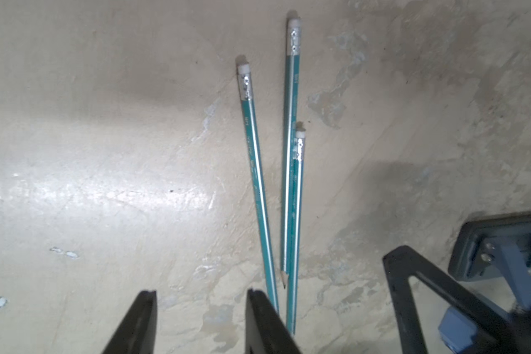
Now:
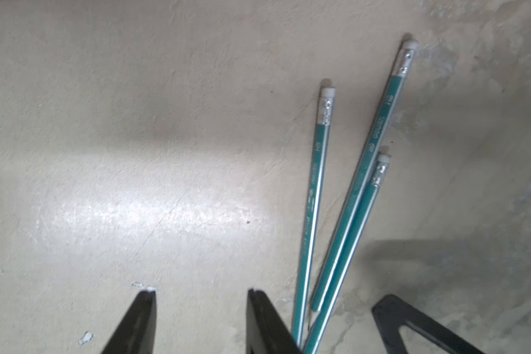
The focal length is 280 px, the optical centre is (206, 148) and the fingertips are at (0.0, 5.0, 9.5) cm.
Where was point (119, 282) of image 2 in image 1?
[36, 247]
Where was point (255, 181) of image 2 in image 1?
[179, 150]
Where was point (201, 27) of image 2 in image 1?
out of view
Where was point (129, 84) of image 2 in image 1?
[46, 39]
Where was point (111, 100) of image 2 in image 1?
[26, 56]
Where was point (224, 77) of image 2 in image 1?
[149, 43]
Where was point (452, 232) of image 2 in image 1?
[359, 208]
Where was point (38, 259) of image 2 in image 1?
out of view
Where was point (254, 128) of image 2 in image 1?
[178, 97]
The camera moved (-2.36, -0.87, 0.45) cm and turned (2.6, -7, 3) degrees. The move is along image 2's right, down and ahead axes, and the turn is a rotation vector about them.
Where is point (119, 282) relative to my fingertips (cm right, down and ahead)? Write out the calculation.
Match in image 1: (36, 247)
Lens distortion: small
Corrected for the turn = (36, 247) rotated by (-2.6, 7, -3) degrees = (83, 262)
Shift in x = 83 - 119 = -36 px
Pixels from centre = 83 - 206 = -123 px
Depth = (focal length × move right - pixels from centre × move ahead) / shift = (280 × (-2.36) - (-123) × 0.45) / (-36) = (-660.8 - (-55.35)) / (-36) = -605.45 / (-36) = 16.8 cm
Right of the camera ≈ -5.2 cm
Down from the camera ≈ 7.5 cm
From the fingertips = (right, down, depth) - fingertips = (-5.2, 7.5, 16.8) - (0.0, 5.0, 9.5) = (-5.2, 2.5, 7.3) cm
Between the fingers? no
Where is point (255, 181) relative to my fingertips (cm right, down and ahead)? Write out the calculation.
Match in image 1: (179, 150)
Lens distortion: small
Corrected for the turn = (179, 150) rotated by (-2.6, 7, -3) degrees = (214, 163)
Shift in x = 214 - 255 = -41 px
Pixels from centre = 214 - 206 = 8 px
Depth = (focal length × move right - pixels from centre × move ahead) / shift = (280 × (-2.36) - 8 × 0.45) / (-41) = (-660.8 - 3.6) / (-41) = -664.4 / (-41) = 16.2 cm
Right of the camera = (x - centre x) × depth / focal length = (255 - 206) × 16.2 / 280 = 2.8 cm
Down from the camera = (y - centre y) × depth / focal length = (181 - 148) × 16.2 / 280 = 1.9 cm
From the fingertips = (right, down, depth) - fingertips = (2.8, 1.9, 16.2) - (0.0, 5.0, 9.5) = (2.8, -3.1, 6.7) cm
Between the fingers? no
